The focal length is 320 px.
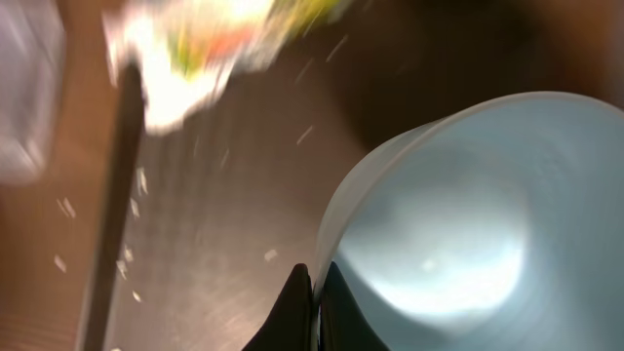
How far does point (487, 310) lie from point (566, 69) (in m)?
0.21

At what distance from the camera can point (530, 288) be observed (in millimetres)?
134

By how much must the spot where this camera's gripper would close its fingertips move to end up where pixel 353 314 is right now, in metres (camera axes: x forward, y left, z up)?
(-0.032, -0.009, 0.007)

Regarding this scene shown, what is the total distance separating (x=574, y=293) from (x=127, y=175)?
28.5 cm

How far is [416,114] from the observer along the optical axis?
246 mm

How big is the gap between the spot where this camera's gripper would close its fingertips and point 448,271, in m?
0.08

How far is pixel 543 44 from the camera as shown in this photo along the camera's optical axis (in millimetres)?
245

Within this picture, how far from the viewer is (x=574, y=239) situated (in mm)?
123

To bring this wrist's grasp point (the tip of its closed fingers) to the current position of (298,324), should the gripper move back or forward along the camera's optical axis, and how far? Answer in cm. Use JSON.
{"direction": "back", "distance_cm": 3.5}

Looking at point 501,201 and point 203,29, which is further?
point 203,29

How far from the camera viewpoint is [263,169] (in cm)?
24.8

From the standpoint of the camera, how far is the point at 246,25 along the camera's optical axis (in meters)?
0.22

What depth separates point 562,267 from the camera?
0.417 feet

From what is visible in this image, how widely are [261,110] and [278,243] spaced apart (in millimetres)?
105

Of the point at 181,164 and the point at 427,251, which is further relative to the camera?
the point at 181,164

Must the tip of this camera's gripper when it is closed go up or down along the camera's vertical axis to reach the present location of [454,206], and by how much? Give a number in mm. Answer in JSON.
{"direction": "up", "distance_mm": 21}

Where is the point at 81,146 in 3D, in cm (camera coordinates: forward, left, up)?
(25.4, 18.4, 2.2)

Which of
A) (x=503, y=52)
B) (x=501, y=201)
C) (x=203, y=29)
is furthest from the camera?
(x=503, y=52)

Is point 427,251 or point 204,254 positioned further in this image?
point 204,254

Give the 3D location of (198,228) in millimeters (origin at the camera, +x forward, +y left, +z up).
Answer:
(249, 87, -43)

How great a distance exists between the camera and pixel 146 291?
0.817 feet

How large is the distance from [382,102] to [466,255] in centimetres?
14.2

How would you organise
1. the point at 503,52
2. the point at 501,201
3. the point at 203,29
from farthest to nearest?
1. the point at 503,52
2. the point at 203,29
3. the point at 501,201

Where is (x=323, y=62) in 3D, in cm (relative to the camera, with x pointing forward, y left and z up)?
(24.8, -1.1, 8.7)

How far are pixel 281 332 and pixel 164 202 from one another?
222mm

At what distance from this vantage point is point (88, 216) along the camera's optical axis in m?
0.25

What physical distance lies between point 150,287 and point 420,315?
0.683 feet
